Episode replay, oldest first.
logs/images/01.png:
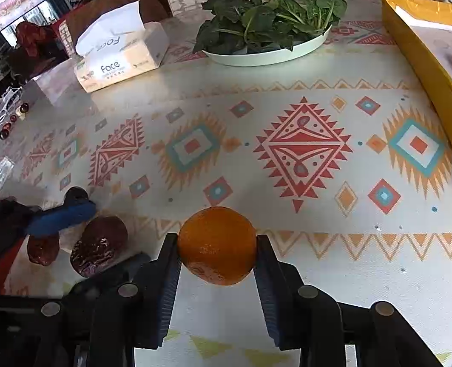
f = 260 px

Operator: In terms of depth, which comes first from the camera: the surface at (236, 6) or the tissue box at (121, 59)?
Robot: The surface at (236, 6)
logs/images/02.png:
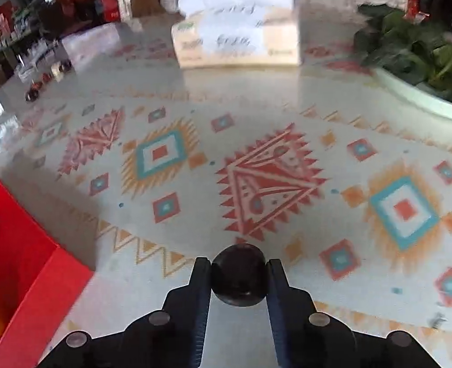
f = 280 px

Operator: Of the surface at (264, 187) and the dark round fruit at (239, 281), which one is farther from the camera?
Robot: The surface at (264, 187)
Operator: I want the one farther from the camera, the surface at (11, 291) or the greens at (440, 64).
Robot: The greens at (440, 64)
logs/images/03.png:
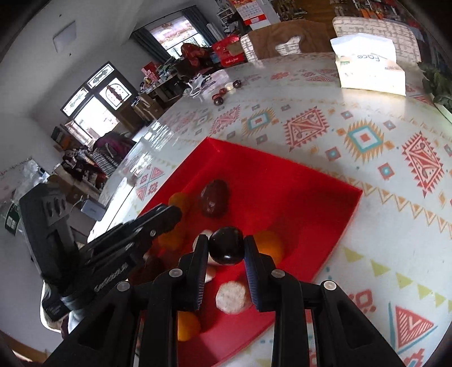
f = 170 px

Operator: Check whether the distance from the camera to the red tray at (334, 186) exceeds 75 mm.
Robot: Yep
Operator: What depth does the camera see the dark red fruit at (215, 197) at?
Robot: 198 mm
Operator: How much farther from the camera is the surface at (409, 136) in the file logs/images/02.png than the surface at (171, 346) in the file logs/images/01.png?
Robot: 55 mm
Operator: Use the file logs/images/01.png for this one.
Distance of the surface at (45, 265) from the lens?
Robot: 177 mm
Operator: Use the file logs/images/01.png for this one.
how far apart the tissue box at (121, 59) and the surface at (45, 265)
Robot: 289 mm
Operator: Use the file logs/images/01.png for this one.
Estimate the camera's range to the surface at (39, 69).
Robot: 2576 mm
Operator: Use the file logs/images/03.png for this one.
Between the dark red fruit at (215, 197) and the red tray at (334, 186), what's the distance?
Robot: 126 mm
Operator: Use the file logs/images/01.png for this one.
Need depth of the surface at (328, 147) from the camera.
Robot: 179 mm
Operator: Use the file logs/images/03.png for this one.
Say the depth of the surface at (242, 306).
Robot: 122 mm
